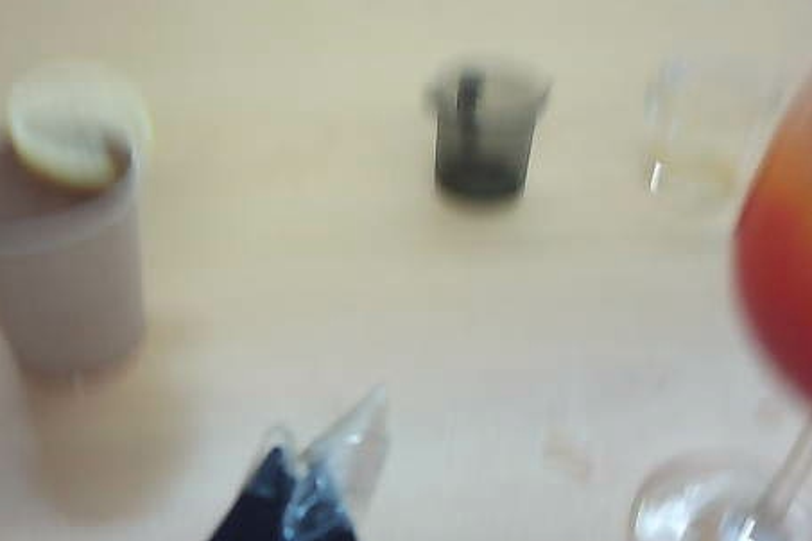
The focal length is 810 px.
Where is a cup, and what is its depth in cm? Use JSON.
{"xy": [47, 257], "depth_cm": 28.0}
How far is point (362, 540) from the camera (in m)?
0.280
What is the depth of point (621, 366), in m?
0.343
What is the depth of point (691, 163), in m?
0.461
